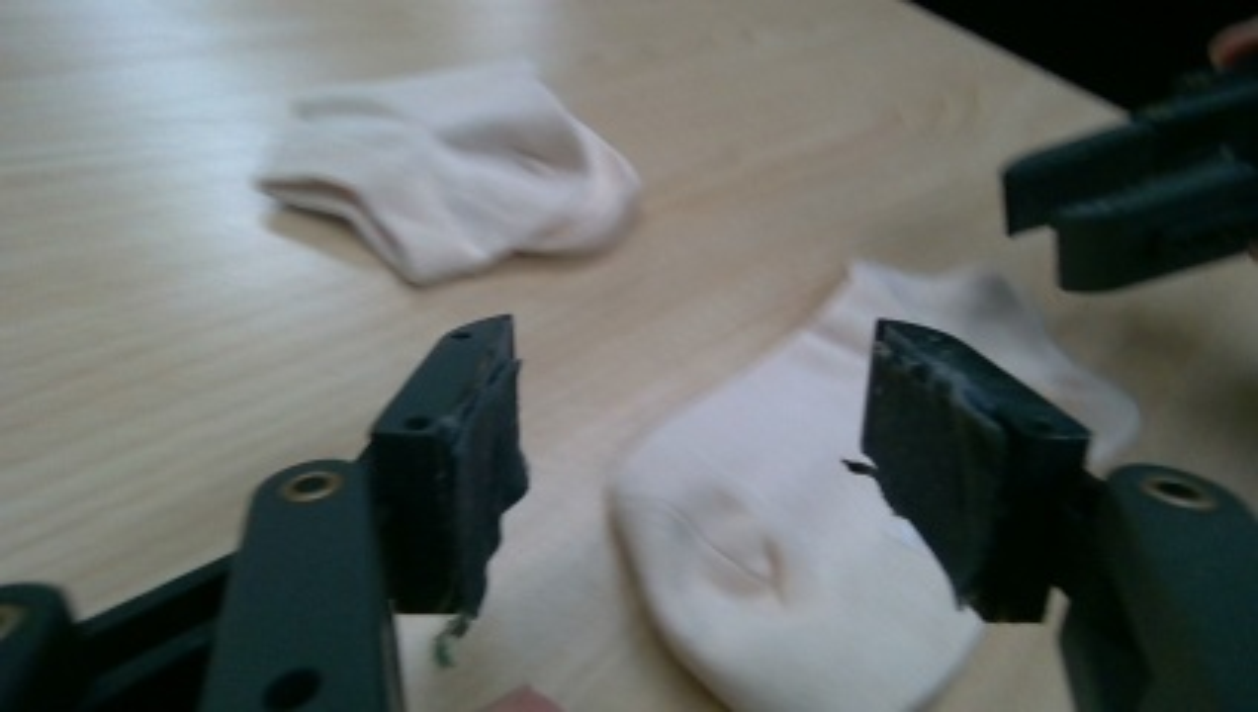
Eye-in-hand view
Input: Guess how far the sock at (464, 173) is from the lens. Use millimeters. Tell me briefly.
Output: The camera depth at the sock at (464, 173) is 195 mm.
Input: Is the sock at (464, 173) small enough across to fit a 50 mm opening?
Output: No
